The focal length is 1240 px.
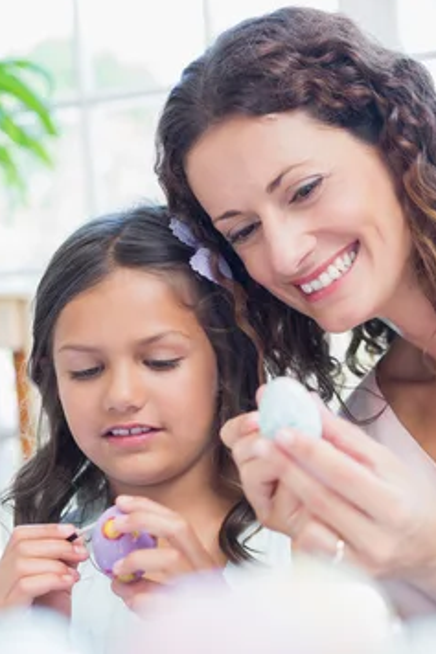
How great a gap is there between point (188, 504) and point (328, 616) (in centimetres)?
85

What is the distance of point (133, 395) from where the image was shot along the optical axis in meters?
1.14

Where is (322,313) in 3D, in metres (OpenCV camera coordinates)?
(0.10, -0.01, 1.18)

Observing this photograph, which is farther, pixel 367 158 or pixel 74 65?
pixel 74 65

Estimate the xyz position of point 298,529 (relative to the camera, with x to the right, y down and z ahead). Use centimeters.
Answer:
(5, 13, 80)

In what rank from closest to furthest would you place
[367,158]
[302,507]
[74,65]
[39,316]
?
[302,507] < [367,158] < [39,316] < [74,65]

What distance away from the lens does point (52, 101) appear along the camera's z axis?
9.20 feet

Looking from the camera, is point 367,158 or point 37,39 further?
point 37,39

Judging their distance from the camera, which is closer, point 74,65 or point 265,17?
point 265,17

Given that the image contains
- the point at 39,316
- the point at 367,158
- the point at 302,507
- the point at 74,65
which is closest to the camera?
the point at 302,507

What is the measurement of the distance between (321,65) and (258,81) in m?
0.07

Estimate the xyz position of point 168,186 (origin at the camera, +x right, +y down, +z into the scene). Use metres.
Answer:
(-0.05, -0.14, 1.29)

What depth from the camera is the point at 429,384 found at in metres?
1.48

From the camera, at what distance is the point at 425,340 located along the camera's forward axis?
138 cm

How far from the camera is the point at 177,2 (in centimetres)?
266

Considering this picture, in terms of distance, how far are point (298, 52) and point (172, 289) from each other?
265 millimetres

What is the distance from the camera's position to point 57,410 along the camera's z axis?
4.76 feet

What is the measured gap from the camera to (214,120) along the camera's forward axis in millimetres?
1174

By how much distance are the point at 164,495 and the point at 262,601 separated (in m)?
0.83

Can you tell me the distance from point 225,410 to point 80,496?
0.96ft

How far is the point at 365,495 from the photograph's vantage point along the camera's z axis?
0.75m

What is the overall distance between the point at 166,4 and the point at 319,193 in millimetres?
1660

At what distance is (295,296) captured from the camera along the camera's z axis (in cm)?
122
